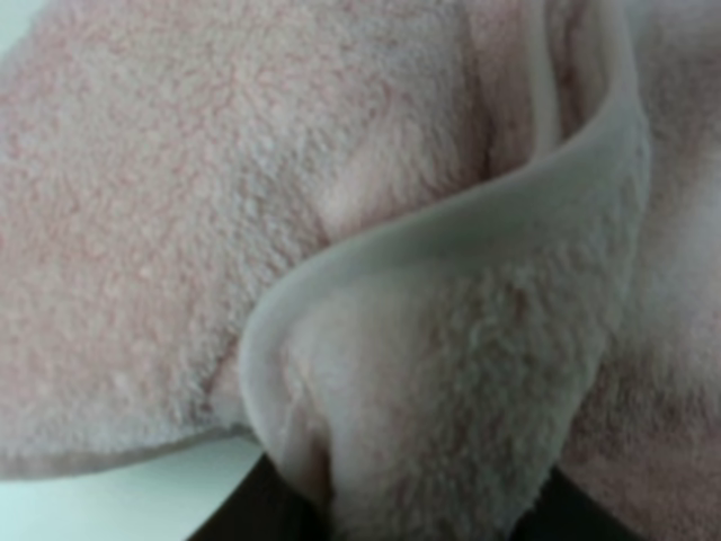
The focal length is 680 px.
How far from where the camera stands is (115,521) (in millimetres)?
128

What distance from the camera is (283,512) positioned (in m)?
0.086

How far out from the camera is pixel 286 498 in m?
0.089

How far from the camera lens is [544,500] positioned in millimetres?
85

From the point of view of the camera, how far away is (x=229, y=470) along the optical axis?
0.129 metres

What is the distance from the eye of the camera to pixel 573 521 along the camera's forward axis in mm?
81
